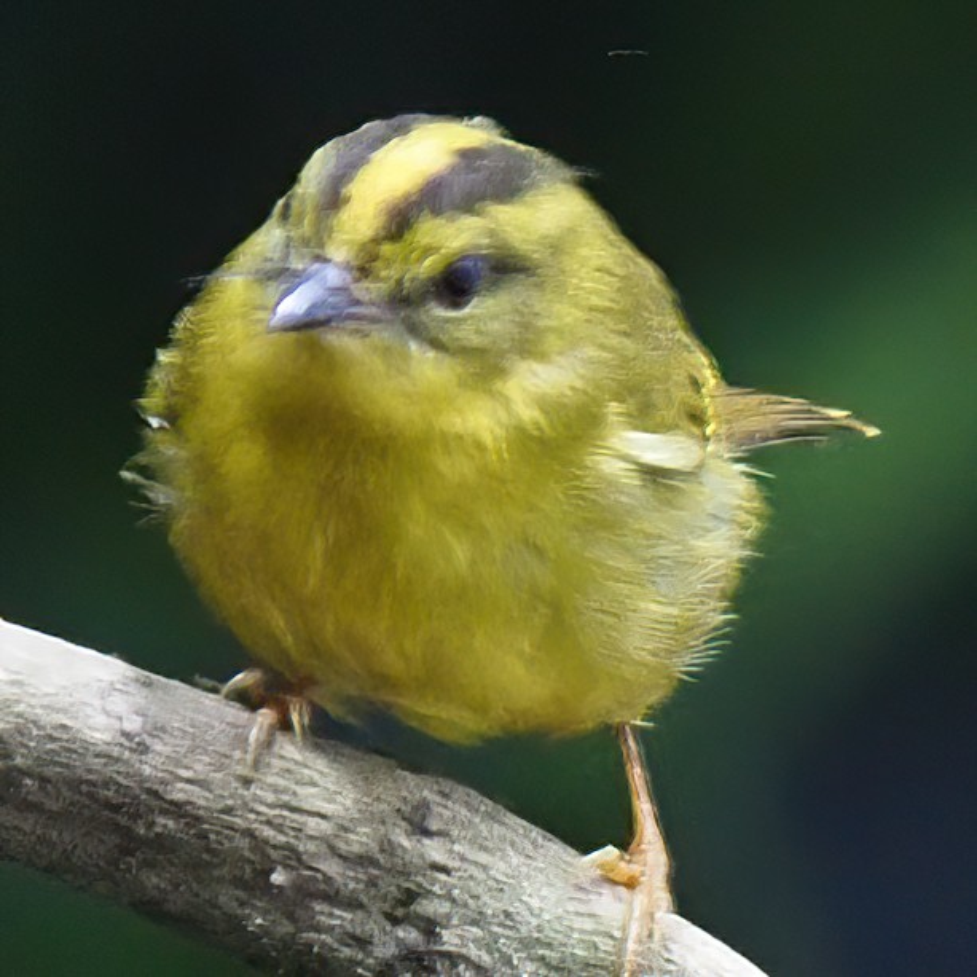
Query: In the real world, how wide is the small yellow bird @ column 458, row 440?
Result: ~0.053 m
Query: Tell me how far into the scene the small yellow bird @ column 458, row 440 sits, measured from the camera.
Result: ~0.289 m
